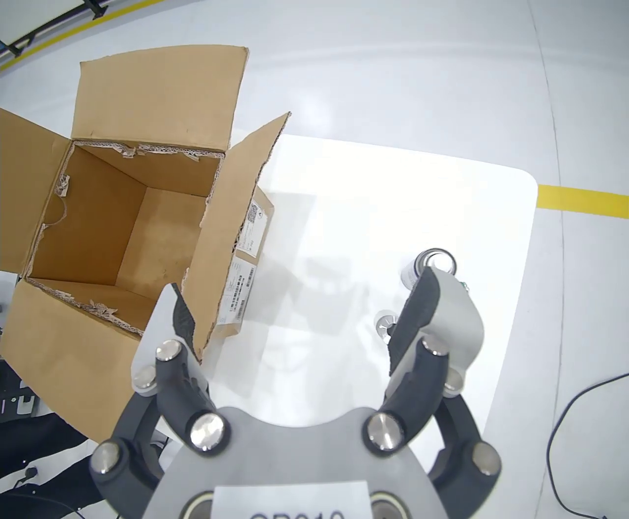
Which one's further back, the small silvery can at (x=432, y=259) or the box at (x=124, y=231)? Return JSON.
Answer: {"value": "box"}
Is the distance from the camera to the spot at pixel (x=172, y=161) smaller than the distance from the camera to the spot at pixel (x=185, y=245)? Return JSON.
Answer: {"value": true}
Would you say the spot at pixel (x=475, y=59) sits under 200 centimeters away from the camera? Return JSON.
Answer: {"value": true}
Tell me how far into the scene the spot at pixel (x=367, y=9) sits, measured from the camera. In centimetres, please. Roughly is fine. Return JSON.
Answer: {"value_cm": 120}
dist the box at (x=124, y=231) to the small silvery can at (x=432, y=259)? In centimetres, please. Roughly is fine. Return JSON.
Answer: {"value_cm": 55}
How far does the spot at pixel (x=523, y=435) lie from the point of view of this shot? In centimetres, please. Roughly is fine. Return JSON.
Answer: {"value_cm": 70}
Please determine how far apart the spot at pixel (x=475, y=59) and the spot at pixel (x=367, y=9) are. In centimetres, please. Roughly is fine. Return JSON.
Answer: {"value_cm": 67}
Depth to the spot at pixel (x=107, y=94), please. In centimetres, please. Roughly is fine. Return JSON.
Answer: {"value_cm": 32}
